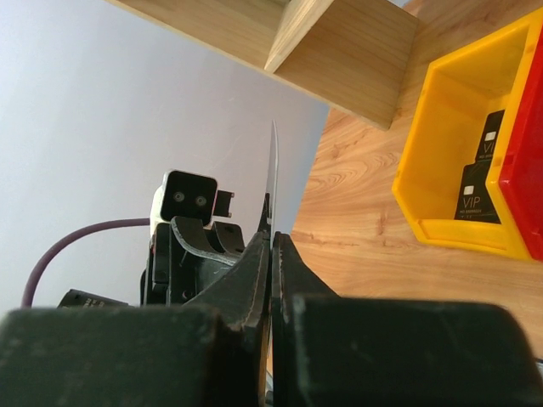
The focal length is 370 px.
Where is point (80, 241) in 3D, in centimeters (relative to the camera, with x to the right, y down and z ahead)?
(-37.7, 7.5, 71.3)

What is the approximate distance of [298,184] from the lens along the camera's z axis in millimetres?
851

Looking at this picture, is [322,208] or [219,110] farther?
[219,110]

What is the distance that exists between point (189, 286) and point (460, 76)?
1.061 feet

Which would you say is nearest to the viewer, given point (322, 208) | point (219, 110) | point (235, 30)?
point (235, 30)

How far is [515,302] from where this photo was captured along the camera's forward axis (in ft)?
0.946

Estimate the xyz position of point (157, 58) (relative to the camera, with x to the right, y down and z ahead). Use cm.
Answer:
(-24.5, -31.3, 77.7)

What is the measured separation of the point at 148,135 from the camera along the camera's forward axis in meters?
0.765

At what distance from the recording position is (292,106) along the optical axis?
2.833 ft

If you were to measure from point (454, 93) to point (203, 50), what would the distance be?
60.1 cm

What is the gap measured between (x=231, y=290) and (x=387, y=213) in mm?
437

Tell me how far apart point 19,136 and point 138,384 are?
82.7 centimetres

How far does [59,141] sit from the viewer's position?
71.3 cm

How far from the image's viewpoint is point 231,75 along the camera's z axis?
32.51 inches

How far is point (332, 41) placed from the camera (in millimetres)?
537

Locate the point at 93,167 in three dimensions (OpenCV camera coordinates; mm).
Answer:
(-358, -72, 730)

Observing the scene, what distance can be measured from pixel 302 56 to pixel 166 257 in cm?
38.7

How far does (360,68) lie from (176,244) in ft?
1.418

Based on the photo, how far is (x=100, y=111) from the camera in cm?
73.8

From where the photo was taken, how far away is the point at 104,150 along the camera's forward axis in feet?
2.418

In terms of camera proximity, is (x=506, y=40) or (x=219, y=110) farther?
(x=219, y=110)

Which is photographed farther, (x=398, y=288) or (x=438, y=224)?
(x=398, y=288)

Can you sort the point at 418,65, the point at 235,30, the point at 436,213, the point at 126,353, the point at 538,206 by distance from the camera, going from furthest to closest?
the point at 418,65, the point at 235,30, the point at 436,213, the point at 538,206, the point at 126,353
